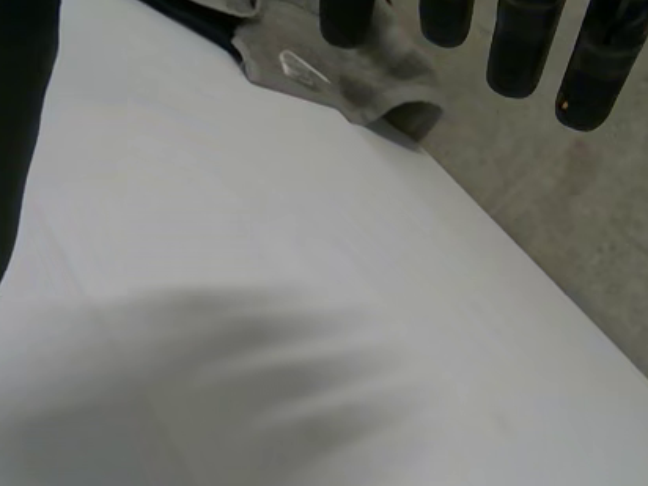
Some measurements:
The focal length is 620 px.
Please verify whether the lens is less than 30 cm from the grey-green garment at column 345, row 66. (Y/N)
N.
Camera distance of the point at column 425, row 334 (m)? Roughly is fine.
0.34
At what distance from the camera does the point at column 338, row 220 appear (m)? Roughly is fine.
0.39
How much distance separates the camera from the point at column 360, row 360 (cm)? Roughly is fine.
28
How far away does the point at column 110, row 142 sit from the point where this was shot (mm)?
291
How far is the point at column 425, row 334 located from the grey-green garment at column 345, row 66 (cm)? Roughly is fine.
39
